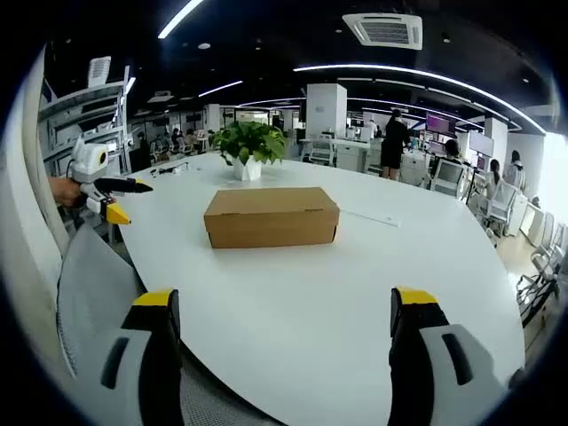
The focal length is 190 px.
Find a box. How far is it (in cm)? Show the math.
Position in the image: (275, 216)
Edges: (204, 220), (338, 215)
Size in the image = √((338 - 204)² + (220 - 215)²) = 134 px
True size ≈ 29.3 cm
Distance from the camera = focal length · true size / size in the image = 190 · 29.3 / 134 = 41.5 cm
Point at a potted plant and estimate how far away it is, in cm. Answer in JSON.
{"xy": [251, 144], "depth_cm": 79.1}
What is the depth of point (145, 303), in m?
0.072
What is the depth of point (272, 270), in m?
0.358
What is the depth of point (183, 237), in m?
0.447
